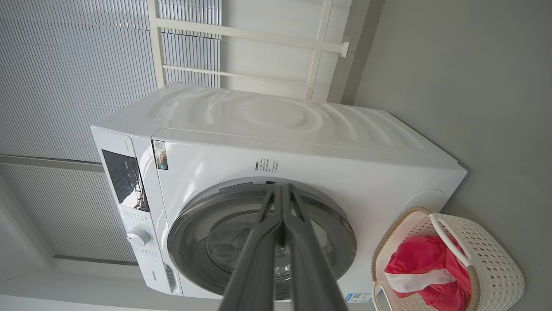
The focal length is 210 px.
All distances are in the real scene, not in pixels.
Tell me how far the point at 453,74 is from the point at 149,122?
791mm

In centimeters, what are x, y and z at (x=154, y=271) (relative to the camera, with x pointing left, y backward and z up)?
(34.8, -59.2, -27.5)

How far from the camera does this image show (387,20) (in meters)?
0.92

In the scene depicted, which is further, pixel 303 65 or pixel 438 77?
pixel 303 65

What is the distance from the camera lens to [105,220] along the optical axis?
1.95m

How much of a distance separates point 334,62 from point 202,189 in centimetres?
118.6

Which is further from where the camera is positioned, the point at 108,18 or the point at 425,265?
the point at 108,18

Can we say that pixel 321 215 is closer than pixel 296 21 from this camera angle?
Yes

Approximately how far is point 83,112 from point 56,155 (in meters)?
0.53

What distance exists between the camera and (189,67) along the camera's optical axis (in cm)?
124.4

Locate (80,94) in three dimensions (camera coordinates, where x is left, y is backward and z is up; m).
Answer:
(1.390, -1.440, 0.564)

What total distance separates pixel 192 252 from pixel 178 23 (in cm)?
113.6

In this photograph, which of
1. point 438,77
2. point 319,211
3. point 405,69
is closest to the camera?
point 319,211

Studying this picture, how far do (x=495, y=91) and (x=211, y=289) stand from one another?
855 millimetres

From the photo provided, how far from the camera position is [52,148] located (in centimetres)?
163.8

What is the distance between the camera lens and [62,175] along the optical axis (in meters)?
1.76

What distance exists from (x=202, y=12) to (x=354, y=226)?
130.6 centimetres

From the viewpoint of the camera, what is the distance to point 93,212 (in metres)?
1.92

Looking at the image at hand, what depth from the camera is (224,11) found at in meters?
1.13

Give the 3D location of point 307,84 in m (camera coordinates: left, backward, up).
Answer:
(-0.184, -1.270, 0.538)

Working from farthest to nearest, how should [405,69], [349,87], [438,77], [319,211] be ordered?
[349,87], [405,69], [438,77], [319,211]

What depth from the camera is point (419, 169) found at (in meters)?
0.46

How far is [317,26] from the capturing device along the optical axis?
1.17m
